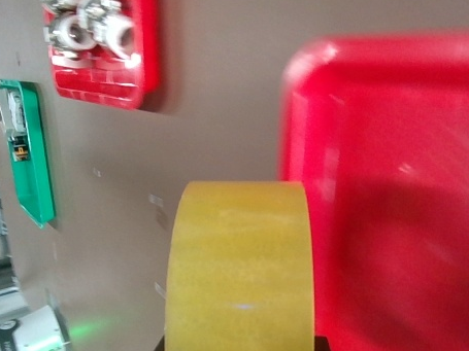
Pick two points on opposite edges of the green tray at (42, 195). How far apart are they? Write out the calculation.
Real span ~ 33.5 cm
Edges: (13, 80), (37, 225)
Apparent span = sqrt((37 - 13)**2 + (225 - 80)**2) = 147 px
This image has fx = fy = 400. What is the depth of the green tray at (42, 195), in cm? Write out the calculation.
Distance = focal length * real span / apparent span = 400 * 33.5 / 147 = 91.2 cm
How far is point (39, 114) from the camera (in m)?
0.852
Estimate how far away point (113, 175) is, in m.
0.595
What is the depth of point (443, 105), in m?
0.212
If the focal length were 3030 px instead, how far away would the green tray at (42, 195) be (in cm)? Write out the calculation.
Distance = focal length * real span / apparent span = 3030 * 33.5 / 147 = 690.5 cm
